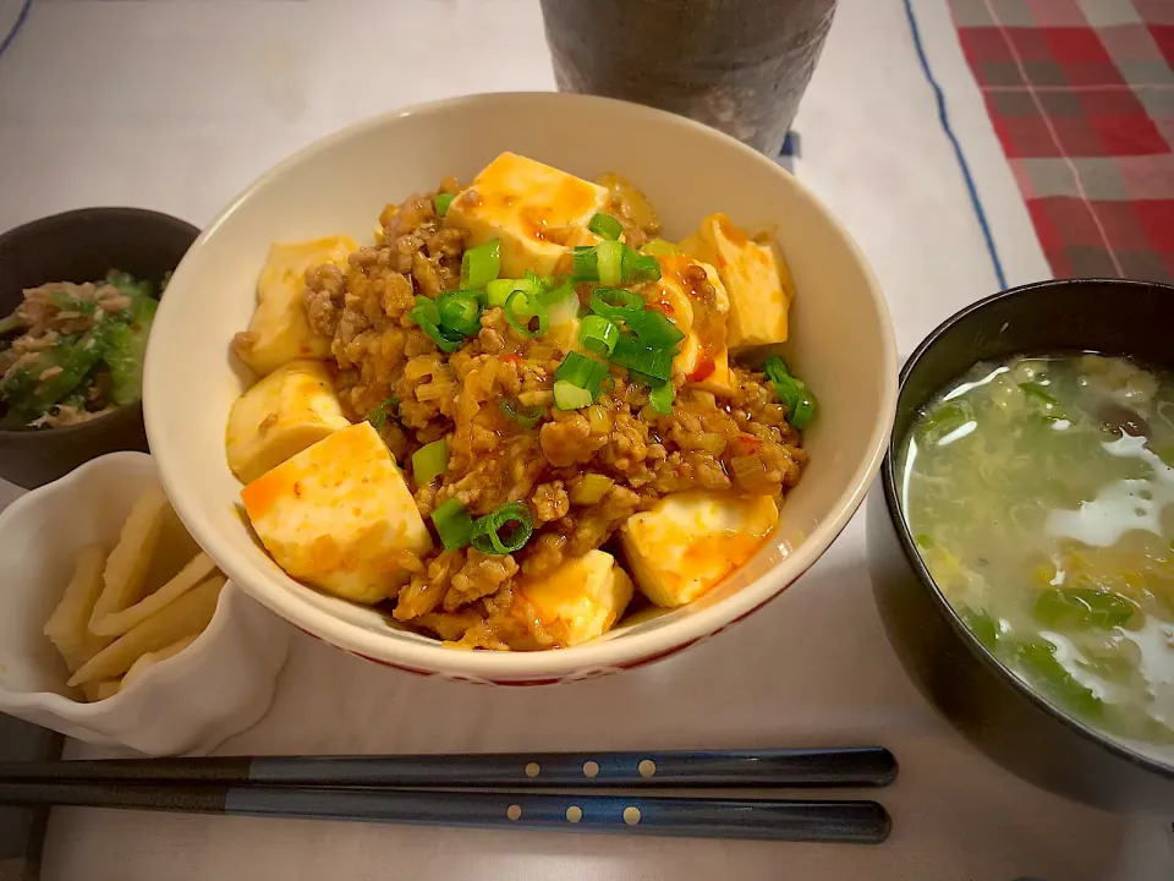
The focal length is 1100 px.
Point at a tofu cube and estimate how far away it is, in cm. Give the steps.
Pixel: (339, 515)
Opposite edges: (273, 469), (407, 572)
Span in pixels = √((407 - 273)² + (572 - 469)²) = 169 px
Actual span ≈ 3.5 cm
Distance = focal length · actual span / span in pixels = 1100 · 3.5 / 169 = 22.8 cm
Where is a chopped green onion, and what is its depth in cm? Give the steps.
Pixel: (790, 392)
Opposite edges: (769, 357), (810, 423)
Span in pixels = √((810 - 769)² + (423 - 357)²) = 78 px
Actual span ≈ 1.8 cm
Distance = focal length · actual span / span in pixels = 1100 · 1.8 / 78 = 25.4 cm
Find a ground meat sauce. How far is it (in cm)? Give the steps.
Pixel: (510, 448)
Opposite edges: (312, 323), (778, 496)
Span in pixels = √((778 - 312)² + (496 - 323)²) = 497 px
Actual span ≈ 10.8 cm
Distance = focal length · actual span / span in pixels = 1100 · 10.8 / 497 = 23.9 cm
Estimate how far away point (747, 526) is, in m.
0.237
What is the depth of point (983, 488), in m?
0.276
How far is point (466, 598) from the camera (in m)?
0.226
